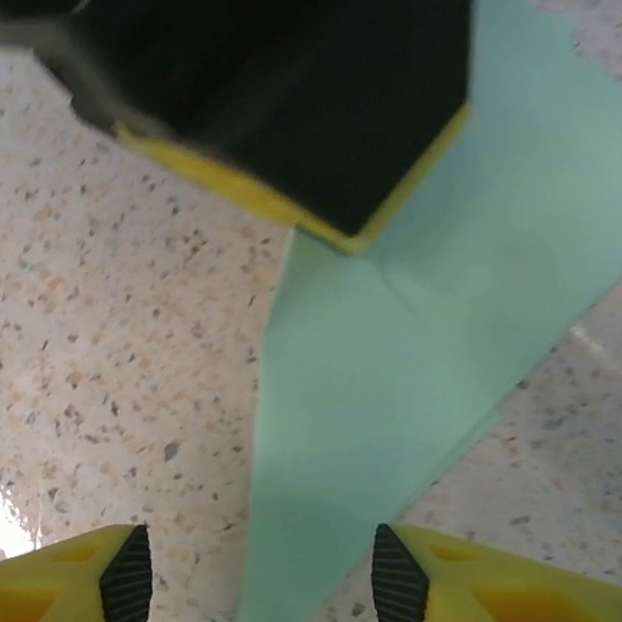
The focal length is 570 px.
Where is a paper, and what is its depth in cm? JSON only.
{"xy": [398, 346], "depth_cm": 15.5}
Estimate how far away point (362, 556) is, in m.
0.145
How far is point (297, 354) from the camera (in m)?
0.154
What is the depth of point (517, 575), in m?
0.070
